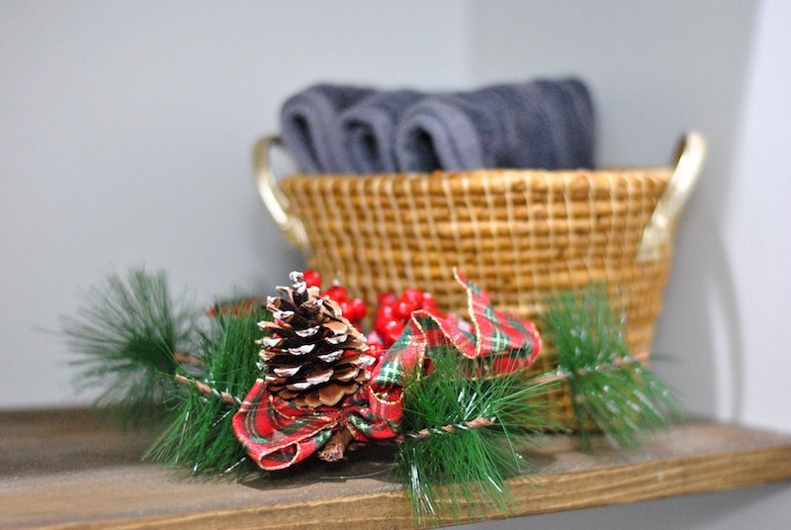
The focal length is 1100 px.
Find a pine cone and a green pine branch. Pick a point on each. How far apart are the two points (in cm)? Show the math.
Pine cone: pixel (311, 348), depth ≈ 54.4 cm
Green pine branch: pixel (212, 412), depth ≈ 57.9 cm
Offset in the image plane ≈ 6.6 cm
Depth offset = 57.9 - 54.4 = 3.5 cm
Distance = sqrt(offset in the image plane^2 + depth offset^2) = sqrt(6.6^2 + 3.5^2) = 7.5 cm
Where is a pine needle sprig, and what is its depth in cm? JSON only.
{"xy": [458, 448], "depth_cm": 55.7}
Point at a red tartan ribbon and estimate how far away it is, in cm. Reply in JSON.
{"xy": [385, 387], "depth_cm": 56.9}
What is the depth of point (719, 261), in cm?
74.3
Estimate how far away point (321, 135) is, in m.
0.742
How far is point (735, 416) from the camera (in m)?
0.737
